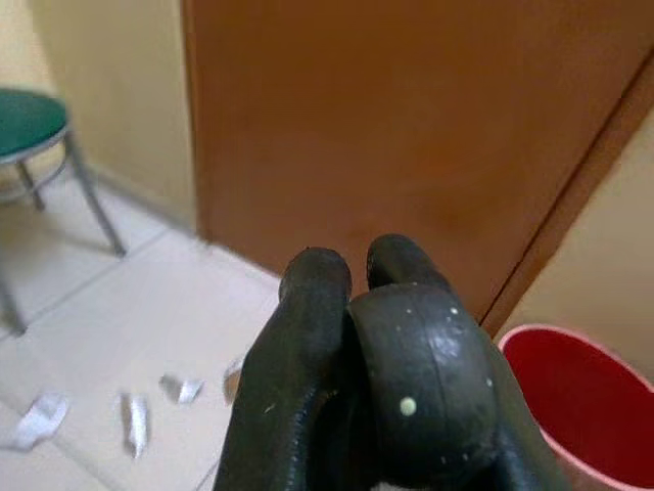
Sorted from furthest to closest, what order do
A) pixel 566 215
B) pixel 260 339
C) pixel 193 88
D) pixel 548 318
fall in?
pixel 193 88, pixel 548 318, pixel 566 215, pixel 260 339

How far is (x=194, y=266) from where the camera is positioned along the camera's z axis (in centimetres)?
111.0

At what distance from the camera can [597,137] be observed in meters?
0.58

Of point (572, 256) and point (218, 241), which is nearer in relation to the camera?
point (572, 256)

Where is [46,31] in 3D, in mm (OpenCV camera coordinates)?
(-721, -535, 1043)

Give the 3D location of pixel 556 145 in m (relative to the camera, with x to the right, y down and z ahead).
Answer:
(0.342, -0.142, 0.612)

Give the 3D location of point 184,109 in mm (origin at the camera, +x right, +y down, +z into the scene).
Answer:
(-336, -305, 956)

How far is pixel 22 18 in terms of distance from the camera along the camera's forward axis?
3.388 feet

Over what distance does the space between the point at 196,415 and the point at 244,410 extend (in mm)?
876

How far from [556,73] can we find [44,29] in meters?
1.19

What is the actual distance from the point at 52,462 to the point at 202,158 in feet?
2.27

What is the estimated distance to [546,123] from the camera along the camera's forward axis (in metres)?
0.60

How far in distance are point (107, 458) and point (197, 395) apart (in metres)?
0.19

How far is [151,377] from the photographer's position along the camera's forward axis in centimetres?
87.2

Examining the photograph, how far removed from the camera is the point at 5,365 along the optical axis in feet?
2.79

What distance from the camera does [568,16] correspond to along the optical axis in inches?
20.67

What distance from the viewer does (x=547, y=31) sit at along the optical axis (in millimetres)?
544

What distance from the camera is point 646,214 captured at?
0.60 m

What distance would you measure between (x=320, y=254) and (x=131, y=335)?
3.228ft

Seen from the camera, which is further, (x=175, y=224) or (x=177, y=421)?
(x=175, y=224)

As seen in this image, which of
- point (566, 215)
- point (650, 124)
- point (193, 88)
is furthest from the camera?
point (193, 88)

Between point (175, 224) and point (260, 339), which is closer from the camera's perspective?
point (260, 339)

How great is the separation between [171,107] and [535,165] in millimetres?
799
